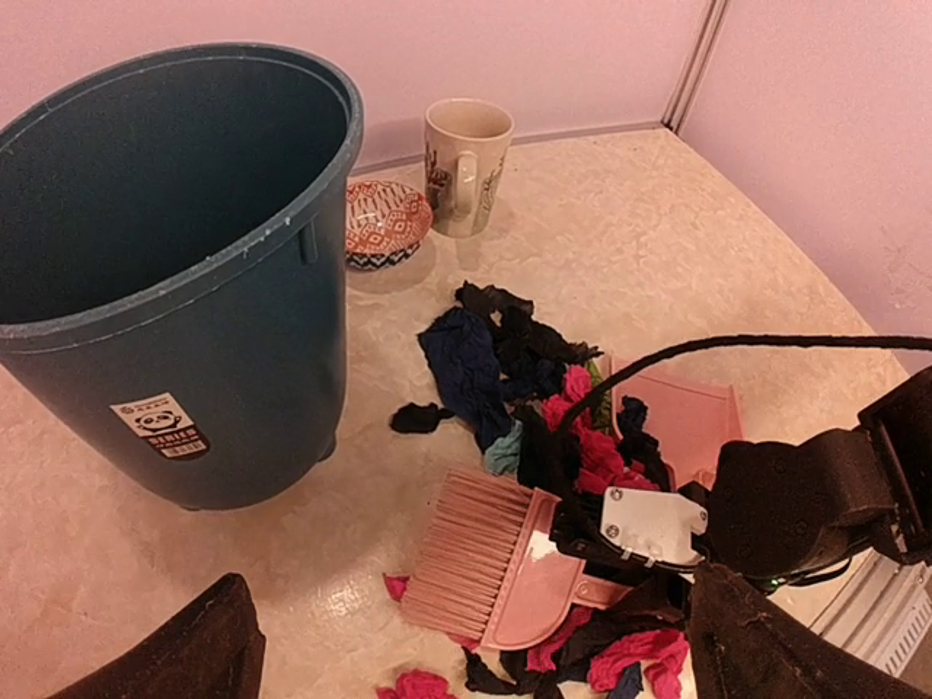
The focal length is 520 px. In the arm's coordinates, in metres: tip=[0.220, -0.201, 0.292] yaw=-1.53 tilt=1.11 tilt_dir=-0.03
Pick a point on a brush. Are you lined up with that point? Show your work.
Brush: pixel (492, 583)
Going straight down, the gripper lands at: (416, 662)
Error right in the picture ≈ 0.052 m
Error up in the picture ≈ 0.057 m
Picture right, in the arm's axes = (cos(yaw), sin(yaw)) = (cos(-1.53), sin(-1.53)) = (0.041, -0.999)
Picture up, in the arm's axes = (-sin(yaw), cos(yaw)) = (0.999, 0.041)
Move = error right · picture right + error up · picture up = 0.052 · (0.041, -0.999) + 0.057 · (0.999, 0.041) = (0.059, -0.050) m
New position = tip + move = (0.220, -0.201) + (0.059, -0.050) = (0.279, -0.251) m
Length of the move = √(0.059² + (-0.050)²) = 0.077 m
Lined up (within 0.02 m)? 0.077 ≥ 0.02, so no
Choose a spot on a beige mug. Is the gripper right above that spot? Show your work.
Beige mug: pixel (474, 174)
Going straight down, the gripper lands at: (416, 662)
Error right in the picture ≈ 0.032 m
Error up in the picture ≈ 0.402 m
Picture right, in the arm's axes = (cos(yaw), sin(yaw)) = (cos(-1.53), sin(-1.53)) = (0.041, -0.999)
Picture up, in the arm's axes = (-sin(yaw), cos(yaw)) = (0.999, 0.041)
Move = error right · picture right + error up · picture up = 0.032 · (0.041, -0.999) + 0.402 · (0.999, 0.041) = (0.403, -0.015) m
New position = tip + move = (0.220, -0.201) + (0.403, -0.015) = (0.623, -0.216) m
Length of the move = √(0.403² + (-0.015)²) = 0.403 m
Lined up (within 0.02 m)? 0.403 ≥ 0.02, so no
